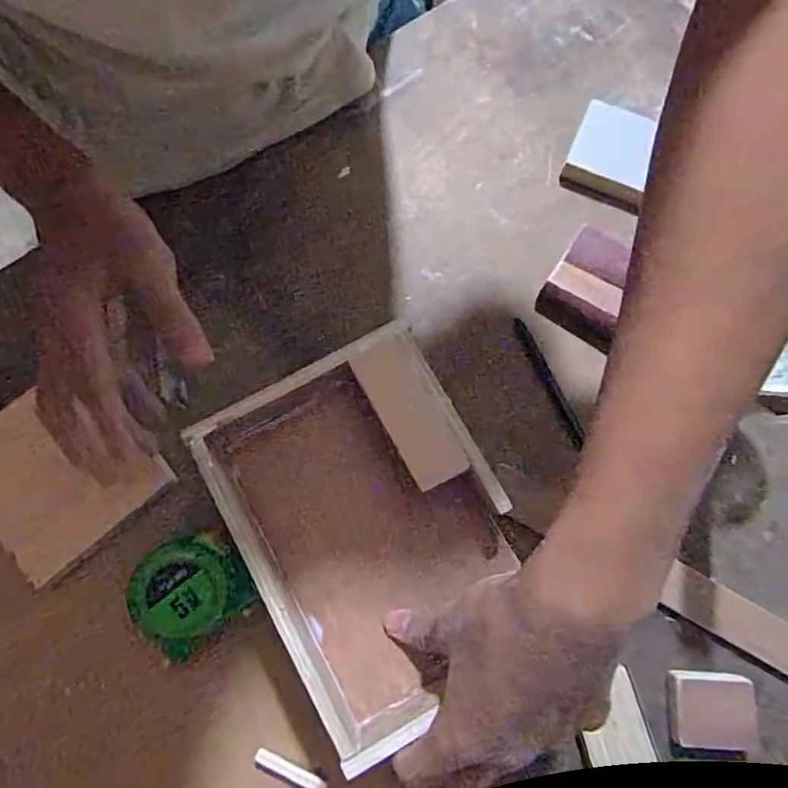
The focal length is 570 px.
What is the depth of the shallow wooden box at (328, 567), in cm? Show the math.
Edges: (258, 390), (420, 735)
Physical size ≈ 22.1 cm
Apparent size = √((420 - 258)² + (735 - 390)²) = 381 px
Depth = focal length × physical size / apparent size = 570 × 22.1 / 381 = 33.1 cm
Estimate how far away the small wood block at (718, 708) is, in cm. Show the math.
Edges: (667, 713), (757, 713)
Physical size ≈ 5.8 cm
Apparent size = 757 - 667 = 90 px
Depth = focal length × physical size / apparent size = 570 × 5.8 / 90 = 36.7 cm
